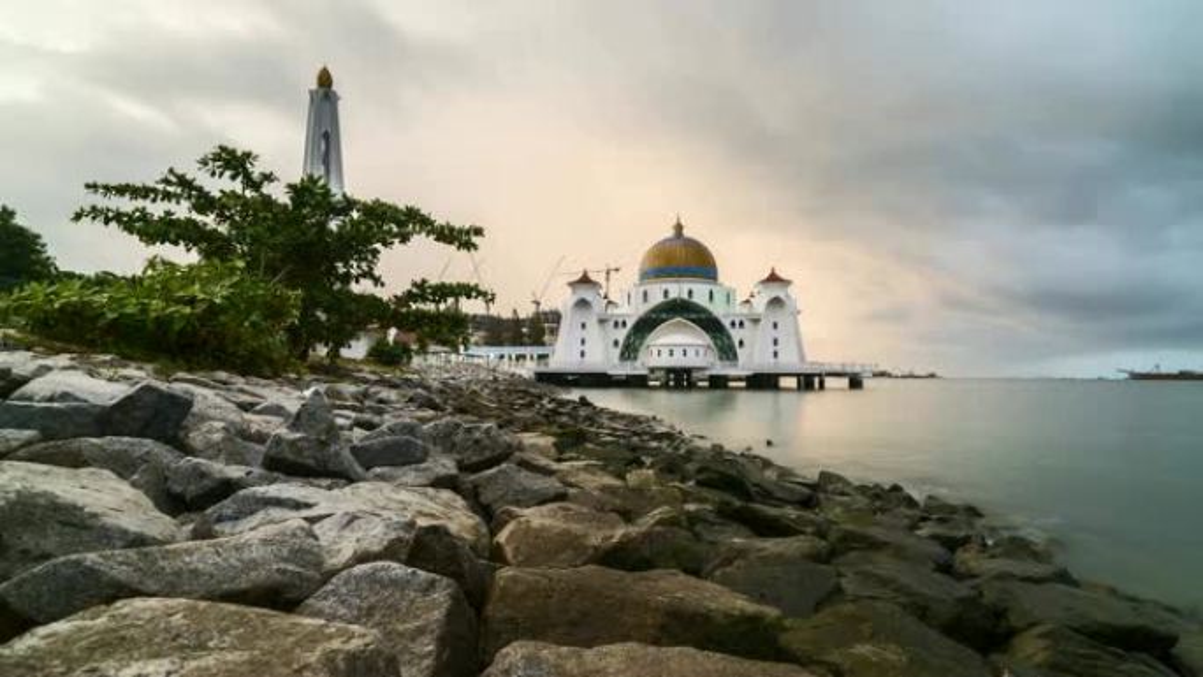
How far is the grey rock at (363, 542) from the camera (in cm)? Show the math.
Edges: (317, 540), (416, 523)
Real size ≈ 38.1 cm
Apparent size = √((416 − 317)² + (540 − 523)²) = 100 px
Focal length ≈ 740 px
Depth = focal length × real size / apparent size = 740 × 38.1 / 100 = 281.9 cm
